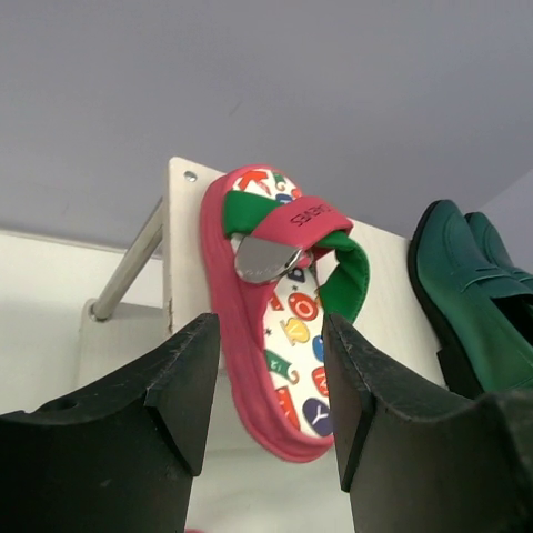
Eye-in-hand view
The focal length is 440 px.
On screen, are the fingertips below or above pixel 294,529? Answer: above
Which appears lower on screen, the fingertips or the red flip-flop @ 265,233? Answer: the fingertips
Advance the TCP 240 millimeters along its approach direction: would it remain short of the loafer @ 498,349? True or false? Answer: false
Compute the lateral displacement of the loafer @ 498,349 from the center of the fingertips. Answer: 209 millimeters to the right
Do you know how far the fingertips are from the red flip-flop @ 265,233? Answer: 162 millimeters
